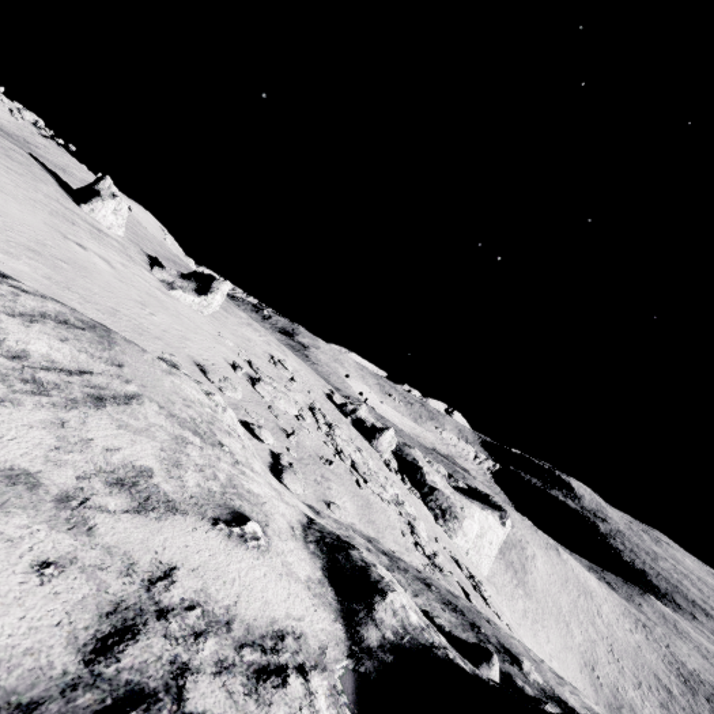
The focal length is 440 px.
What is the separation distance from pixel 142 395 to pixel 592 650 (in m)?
79.1

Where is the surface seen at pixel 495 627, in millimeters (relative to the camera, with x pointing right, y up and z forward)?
(4251, -8298, 13537)

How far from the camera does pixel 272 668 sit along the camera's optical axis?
469 cm

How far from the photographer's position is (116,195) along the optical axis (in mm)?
23410

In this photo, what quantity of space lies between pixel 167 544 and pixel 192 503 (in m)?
1.10

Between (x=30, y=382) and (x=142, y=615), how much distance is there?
421 cm

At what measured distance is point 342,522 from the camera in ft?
51.2

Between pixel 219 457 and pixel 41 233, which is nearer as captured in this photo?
pixel 219 457

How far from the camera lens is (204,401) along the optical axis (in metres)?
11.3

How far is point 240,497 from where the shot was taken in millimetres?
7721

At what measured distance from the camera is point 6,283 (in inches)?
357

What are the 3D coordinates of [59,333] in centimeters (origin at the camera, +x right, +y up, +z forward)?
(-586, 45, 848)

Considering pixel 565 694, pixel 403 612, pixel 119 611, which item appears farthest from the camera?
pixel 565 694

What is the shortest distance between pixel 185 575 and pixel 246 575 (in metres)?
0.96

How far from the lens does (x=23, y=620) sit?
3.68m

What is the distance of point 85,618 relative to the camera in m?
3.99

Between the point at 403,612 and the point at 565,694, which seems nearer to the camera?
the point at 403,612

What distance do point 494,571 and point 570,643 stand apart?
1530 cm

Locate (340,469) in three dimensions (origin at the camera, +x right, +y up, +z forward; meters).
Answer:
(-0.83, -5.77, 22.29)

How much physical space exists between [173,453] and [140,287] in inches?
547

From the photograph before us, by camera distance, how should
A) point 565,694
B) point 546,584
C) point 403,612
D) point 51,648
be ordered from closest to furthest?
point 51,648 < point 403,612 < point 565,694 < point 546,584

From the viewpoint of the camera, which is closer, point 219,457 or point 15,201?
point 219,457

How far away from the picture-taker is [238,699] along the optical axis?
4.11 m
